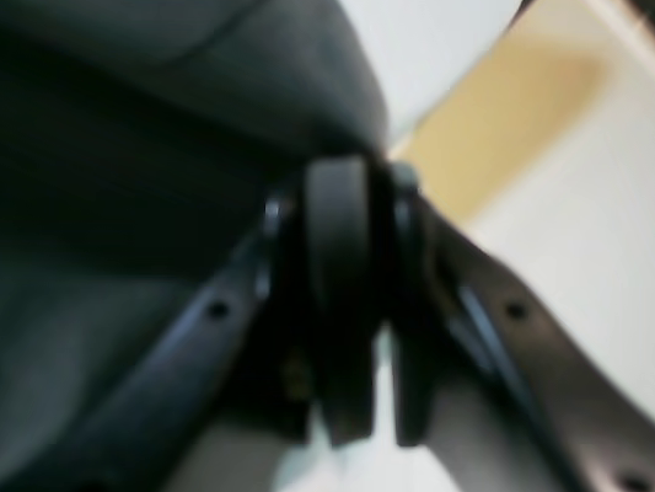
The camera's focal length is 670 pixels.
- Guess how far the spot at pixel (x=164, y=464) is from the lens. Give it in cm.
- The spot at pixel (x=164, y=464) sits about 6.3 centimetres away.
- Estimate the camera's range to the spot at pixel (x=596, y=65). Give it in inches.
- 20.7 inches, roughly.
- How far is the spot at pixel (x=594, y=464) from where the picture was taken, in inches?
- The spot at pixel (x=594, y=464) sits about 2.4 inches away.
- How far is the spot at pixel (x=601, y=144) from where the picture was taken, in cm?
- 49.9 centimetres.
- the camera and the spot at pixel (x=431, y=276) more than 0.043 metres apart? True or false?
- true
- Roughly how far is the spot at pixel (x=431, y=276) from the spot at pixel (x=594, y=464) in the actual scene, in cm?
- Roughly 3.8 centimetres in a straight line.
